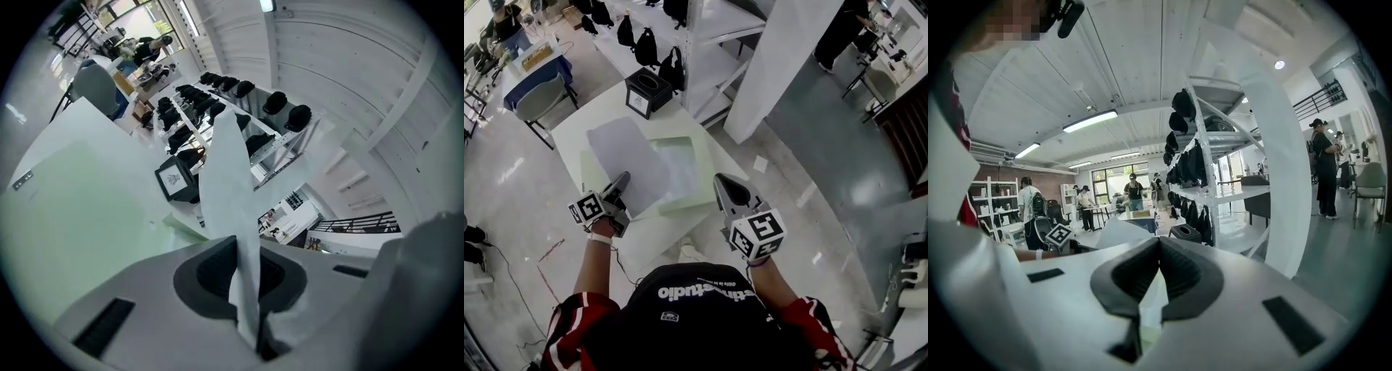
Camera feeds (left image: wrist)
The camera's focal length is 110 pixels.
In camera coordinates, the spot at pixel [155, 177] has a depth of 40.3 cm.
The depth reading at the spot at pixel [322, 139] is 103.9 cm.
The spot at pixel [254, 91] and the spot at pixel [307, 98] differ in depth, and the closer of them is the spot at pixel [254, 91].
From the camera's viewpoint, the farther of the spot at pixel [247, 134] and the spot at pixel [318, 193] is the spot at pixel [318, 193].
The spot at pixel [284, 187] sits 100.1 cm from the camera.
